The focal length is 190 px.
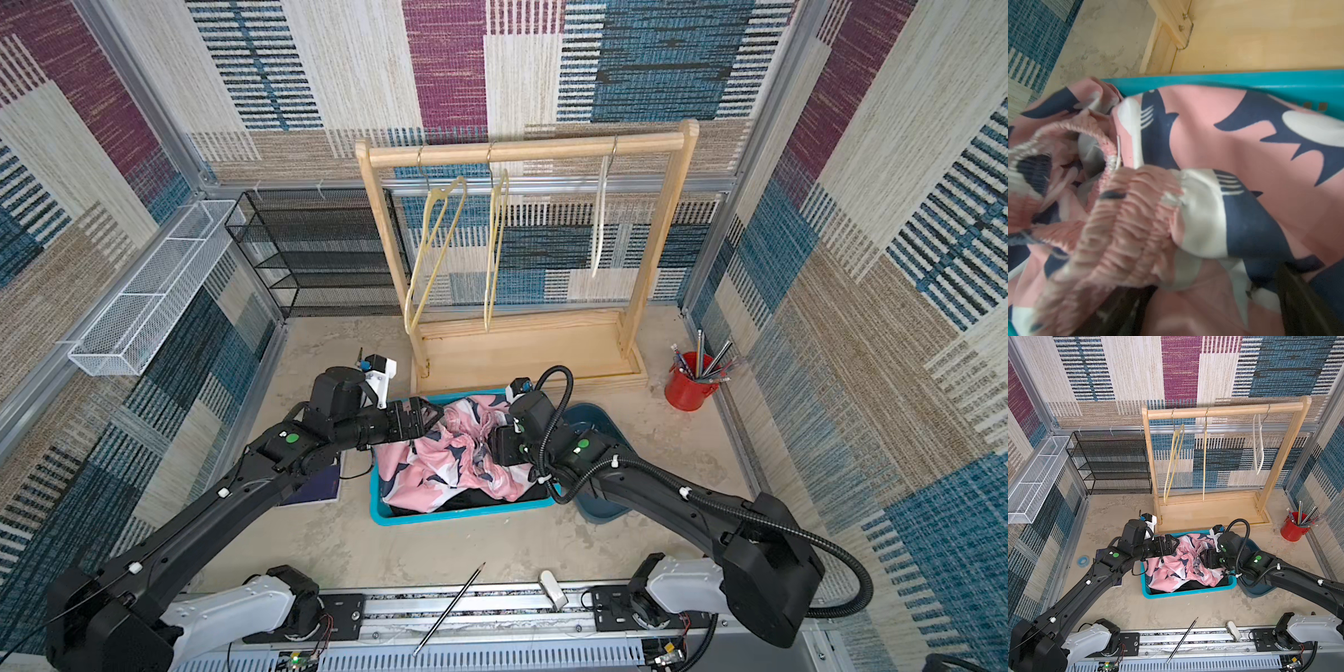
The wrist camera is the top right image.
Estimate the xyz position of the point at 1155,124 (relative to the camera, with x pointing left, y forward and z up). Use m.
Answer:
(0.013, 0.136, 0.028)

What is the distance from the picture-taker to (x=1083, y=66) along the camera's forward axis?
0.490 meters

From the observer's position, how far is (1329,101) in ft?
0.380

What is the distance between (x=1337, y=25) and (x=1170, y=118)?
25.3 cm

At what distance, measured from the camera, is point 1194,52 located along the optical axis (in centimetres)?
31.2

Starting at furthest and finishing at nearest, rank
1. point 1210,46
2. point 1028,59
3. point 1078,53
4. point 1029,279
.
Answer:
point 1028,59 > point 1078,53 > point 1210,46 > point 1029,279

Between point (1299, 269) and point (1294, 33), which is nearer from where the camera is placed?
point (1299, 269)

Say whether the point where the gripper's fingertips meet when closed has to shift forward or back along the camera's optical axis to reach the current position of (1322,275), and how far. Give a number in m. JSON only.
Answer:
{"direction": "back", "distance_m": 0.018}

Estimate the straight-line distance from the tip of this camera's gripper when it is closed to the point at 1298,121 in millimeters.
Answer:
94

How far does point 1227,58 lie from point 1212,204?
0.265 meters

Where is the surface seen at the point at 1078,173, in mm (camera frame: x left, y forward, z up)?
(74, 168, -4)

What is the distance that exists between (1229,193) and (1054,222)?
0.384 ft

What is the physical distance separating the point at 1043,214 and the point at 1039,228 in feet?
0.061

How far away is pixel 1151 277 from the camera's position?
0.258 ft

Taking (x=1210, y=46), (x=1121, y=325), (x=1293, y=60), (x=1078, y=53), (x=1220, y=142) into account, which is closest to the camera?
(x=1121, y=325)

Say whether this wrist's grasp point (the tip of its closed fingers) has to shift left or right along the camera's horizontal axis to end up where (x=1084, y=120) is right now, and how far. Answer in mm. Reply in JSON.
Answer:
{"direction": "left", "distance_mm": 87}

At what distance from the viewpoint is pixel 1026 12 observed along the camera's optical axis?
568 mm

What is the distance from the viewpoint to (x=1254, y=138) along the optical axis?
11.4 centimetres

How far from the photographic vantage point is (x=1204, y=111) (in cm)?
12.9

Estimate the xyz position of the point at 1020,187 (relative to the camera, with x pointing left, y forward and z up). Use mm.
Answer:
(95, 141, -11)

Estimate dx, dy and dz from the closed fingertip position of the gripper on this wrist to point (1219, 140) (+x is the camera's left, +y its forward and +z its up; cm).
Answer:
(-1.0, 2.9, 6.7)

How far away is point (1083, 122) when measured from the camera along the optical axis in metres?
0.159

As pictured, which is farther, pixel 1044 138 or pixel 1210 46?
pixel 1210 46

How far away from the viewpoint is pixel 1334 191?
8.8cm

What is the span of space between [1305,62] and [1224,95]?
0.576 ft

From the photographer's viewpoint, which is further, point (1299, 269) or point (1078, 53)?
point (1078, 53)

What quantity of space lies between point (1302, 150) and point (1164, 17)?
0.286 metres
